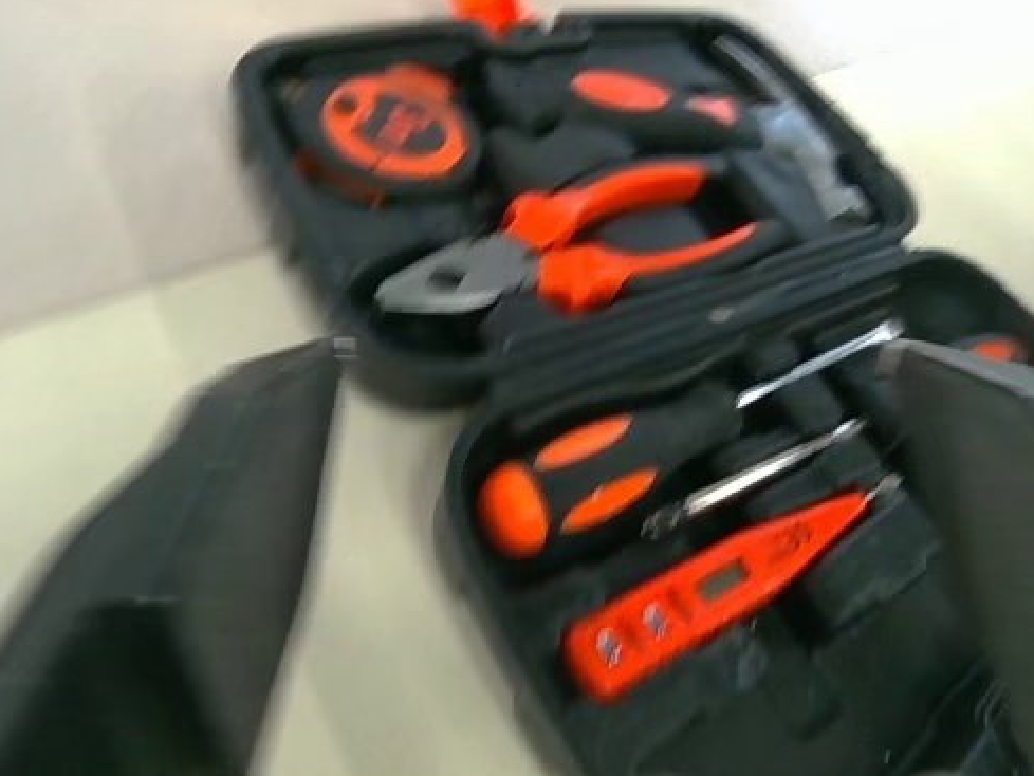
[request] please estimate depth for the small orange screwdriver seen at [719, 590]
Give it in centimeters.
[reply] 20.3 centimeters
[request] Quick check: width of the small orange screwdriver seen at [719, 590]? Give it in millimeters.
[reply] 18 millimeters
